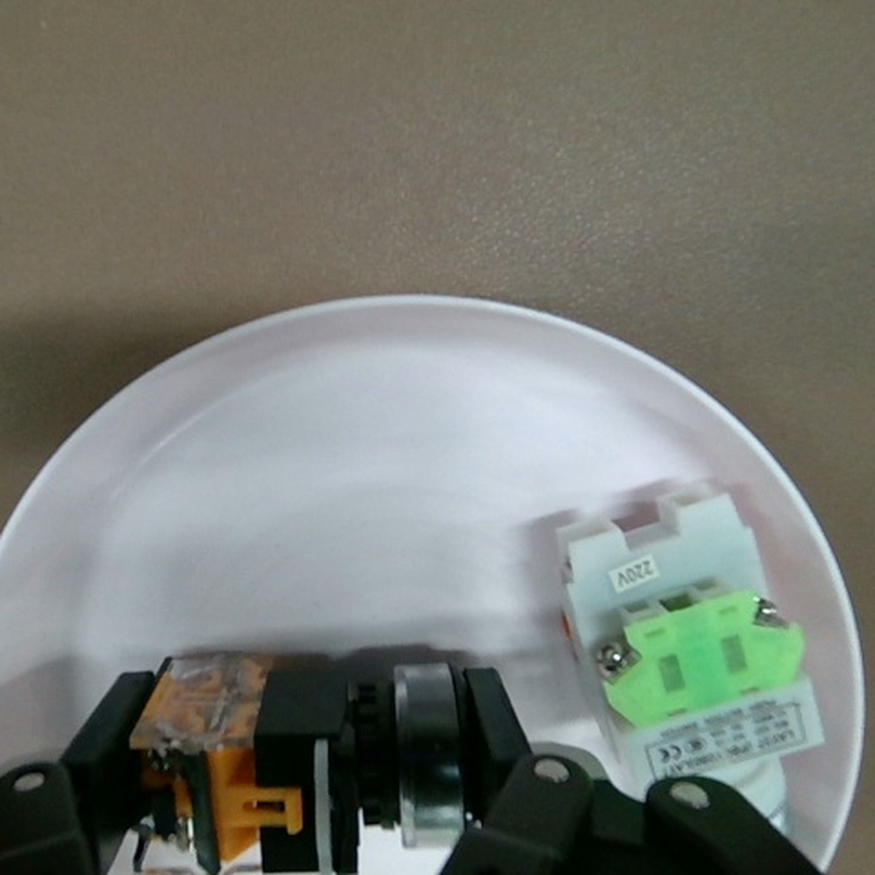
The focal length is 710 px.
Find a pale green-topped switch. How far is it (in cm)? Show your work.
Pixel: (689, 657)
Endpoints: (603, 700), (803, 631)
Apparent size = √((803 - 603)² + (700 - 631)²) = 212 px
Actual size ≈ 3.9 cm
Depth = focal length · actual size / apparent size = 710 · 3.9 / 212 = 13.1 cm
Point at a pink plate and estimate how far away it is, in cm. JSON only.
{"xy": [367, 458], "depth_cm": 14.9}
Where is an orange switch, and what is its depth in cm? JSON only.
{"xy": [296, 750], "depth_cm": 12.8}
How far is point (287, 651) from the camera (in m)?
0.159
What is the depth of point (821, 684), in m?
0.143
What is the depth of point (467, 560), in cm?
15.4
